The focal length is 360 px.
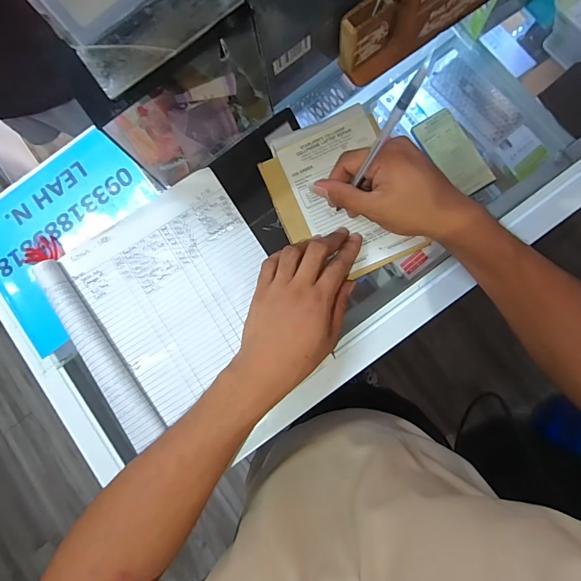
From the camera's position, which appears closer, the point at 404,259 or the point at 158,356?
the point at 158,356

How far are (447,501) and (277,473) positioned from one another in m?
0.169

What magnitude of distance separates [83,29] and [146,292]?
22.9cm

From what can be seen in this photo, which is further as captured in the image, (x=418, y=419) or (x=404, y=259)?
(x=404, y=259)

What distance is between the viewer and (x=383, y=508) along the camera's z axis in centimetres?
25.5

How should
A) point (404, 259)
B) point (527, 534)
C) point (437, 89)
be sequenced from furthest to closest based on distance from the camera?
1. point (437, 89)
2. point (404, 259)
3. point (527, 534)

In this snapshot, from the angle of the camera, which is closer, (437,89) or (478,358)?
(437,89)

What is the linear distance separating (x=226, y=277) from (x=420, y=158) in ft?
0.725

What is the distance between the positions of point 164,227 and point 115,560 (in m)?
0.305

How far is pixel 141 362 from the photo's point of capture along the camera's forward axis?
1.252 ft

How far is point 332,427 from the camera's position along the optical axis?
16.91 inches

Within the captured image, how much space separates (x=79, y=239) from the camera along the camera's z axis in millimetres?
411

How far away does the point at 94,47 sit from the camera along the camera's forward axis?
27.8 cm

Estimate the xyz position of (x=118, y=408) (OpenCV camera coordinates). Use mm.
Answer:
(-176, 121, 368)

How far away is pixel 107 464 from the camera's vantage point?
1.253 ft

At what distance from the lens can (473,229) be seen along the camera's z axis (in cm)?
32.0

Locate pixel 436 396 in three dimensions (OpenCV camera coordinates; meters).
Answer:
(0.532, 0.385, 1.307)

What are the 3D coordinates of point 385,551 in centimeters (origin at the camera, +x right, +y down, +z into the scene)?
(5.9, 16.2, 22.4)

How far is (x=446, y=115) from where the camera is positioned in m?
0.636

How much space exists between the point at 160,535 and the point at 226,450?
8.4cm

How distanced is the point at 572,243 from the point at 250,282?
1585 mm

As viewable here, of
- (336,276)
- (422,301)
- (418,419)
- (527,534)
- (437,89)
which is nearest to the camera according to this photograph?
(527,534)

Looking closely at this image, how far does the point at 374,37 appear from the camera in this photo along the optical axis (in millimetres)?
366
